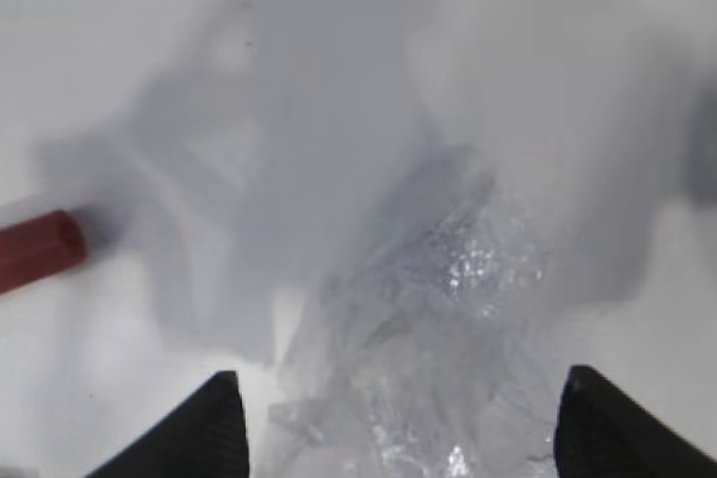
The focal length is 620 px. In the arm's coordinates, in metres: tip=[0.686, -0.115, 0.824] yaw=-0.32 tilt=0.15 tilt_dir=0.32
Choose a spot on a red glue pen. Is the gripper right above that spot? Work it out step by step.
Red glue pen: at (37, 247)
Going straight down, the gripper lands at: (384, 330)
Gap right in the image ≈ -0.069 m
Gap up in the image ≈ 0.026 m
Image right, in the arm's axes = (cos(yaw), sin(yaw)) = (cos(-0.32), sin(-0.32)) = (0.949, -0.315)
Image up, in the arm's axes = (-sin(yaw), cos(yaw)) = (0.315, 0.949)
Move = gap right × image right + gap up × image up = -0.069 × (0.949, -0.315) + 0.026 × (0.315, 0.949) = (-0.057, 0.046) m
Target = tip + move = (0.686, -0.115) + (-0.057, 0.046) = (0.629, -0.069) m
Distance to move = √((-0.057)² + 0.046²) = 0.073 m
Lined up (within 0.02 m)? 0.073 ≥ 0.02, so no
